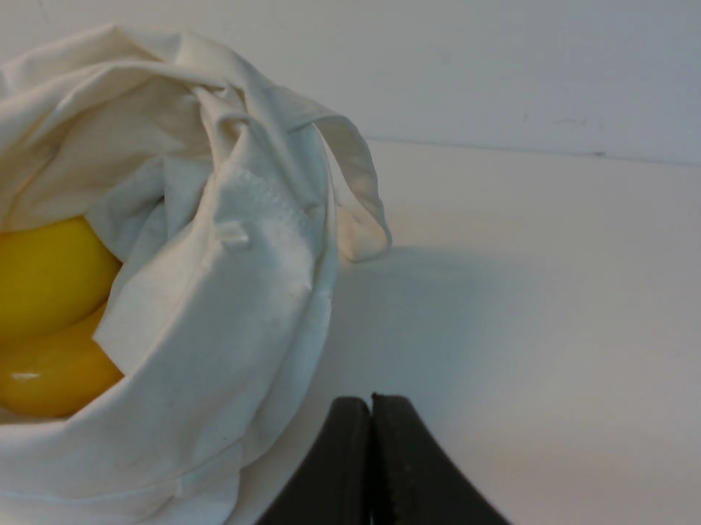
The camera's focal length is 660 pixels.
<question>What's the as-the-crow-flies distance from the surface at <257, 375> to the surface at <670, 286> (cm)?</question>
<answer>Roughly 28.3 centimeters</answer>
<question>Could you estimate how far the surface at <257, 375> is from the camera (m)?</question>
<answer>Roughly 0.239 meters</answer>
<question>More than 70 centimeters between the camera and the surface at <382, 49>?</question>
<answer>No</answer>
